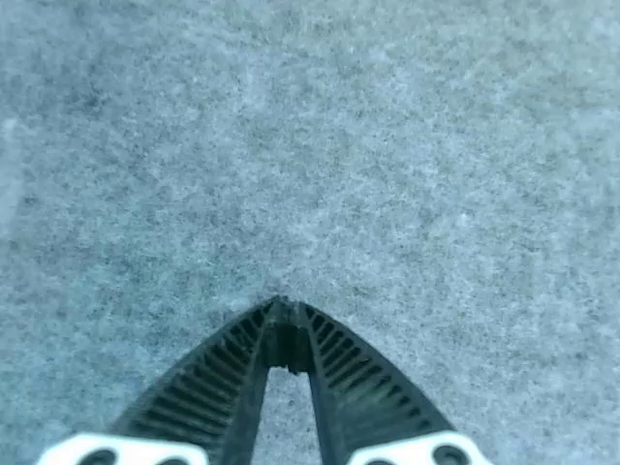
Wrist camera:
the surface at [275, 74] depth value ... 0.149 metres
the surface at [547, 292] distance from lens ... 0.141 metres
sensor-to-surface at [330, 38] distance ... 0.151 metres
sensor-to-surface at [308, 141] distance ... 0.147 metres
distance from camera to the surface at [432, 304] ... 0.140 metres
